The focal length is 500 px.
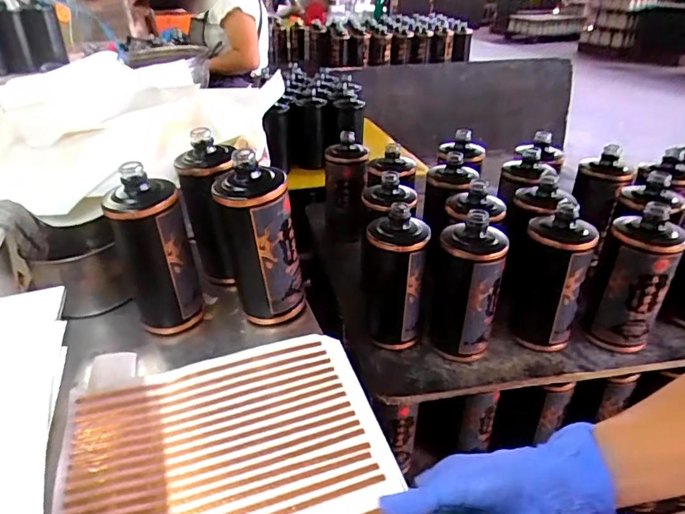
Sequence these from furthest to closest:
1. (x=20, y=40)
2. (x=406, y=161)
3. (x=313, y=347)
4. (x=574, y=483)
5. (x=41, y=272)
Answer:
(x=20, y=40) > (x=406, y=161) > (x=41, y=272) > (x=313, y=347) > (x=574, y=483)

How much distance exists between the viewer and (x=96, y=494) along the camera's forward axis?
1.329 feet

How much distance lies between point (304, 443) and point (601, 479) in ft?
0.742

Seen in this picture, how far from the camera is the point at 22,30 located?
140.7 cm

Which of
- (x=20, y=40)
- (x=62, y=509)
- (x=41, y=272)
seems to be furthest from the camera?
(x=20, y=40)

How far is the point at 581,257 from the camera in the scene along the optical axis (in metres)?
0.624

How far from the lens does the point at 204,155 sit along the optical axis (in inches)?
23.42

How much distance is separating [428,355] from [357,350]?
3.66 inches

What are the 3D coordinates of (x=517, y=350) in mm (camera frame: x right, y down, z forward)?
(230, 123, 689)

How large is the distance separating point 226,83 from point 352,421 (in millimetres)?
1786

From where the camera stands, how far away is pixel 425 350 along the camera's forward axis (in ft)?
2.233

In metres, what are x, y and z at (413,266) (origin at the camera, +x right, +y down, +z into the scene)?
(0.086, 0.011, 0.627)

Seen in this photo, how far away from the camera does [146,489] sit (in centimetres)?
40.9

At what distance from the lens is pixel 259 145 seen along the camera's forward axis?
0.778m

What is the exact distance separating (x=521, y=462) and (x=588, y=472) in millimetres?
41

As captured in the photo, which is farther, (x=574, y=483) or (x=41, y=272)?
(x=41, y=272)

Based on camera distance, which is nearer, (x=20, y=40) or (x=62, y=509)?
(x=62, y=509)

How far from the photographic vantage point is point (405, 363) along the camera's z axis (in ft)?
2.191

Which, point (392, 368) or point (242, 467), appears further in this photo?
point (392, 368)

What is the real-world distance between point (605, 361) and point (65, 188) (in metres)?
0.787

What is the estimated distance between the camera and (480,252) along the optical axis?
0.598 metres

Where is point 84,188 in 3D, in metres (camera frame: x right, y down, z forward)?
(-0.374, -0.100, 0.705)

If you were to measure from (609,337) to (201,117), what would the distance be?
2.142 ft
